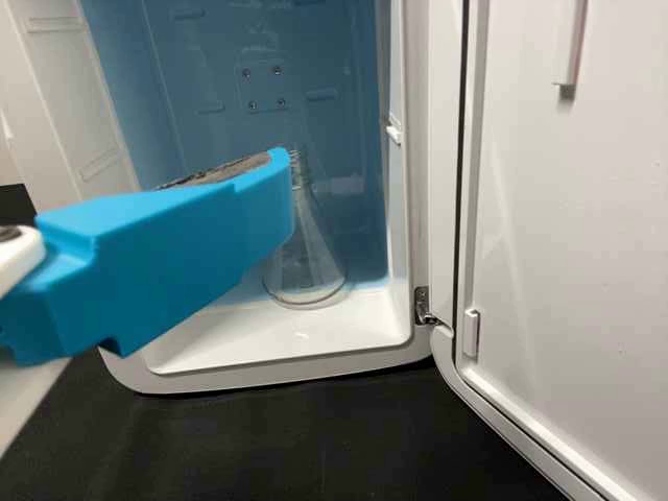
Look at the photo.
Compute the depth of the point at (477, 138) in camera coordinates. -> 9.8 in.
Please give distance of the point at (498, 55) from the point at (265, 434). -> 11.5 in.
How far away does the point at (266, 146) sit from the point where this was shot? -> 19.2 in.
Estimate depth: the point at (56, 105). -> 11.3 in.
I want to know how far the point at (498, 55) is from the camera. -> 8.9 in.
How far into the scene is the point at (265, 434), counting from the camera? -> 13.4 in.
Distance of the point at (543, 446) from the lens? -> 10.8 in.
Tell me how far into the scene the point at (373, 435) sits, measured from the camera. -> 13.0 in.
